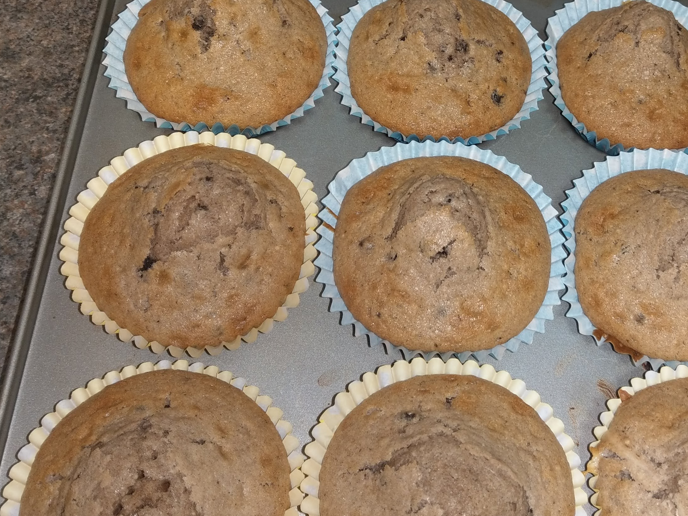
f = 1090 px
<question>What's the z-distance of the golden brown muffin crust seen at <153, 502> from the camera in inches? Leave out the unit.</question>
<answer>10.2</answer>
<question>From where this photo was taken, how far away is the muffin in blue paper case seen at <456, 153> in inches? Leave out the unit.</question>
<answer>12.8</answer>
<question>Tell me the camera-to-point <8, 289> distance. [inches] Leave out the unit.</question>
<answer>11.7</answer>
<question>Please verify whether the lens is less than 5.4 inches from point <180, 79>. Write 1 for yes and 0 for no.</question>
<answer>0</answer>
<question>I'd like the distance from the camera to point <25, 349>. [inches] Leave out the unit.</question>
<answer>11.4</answer>
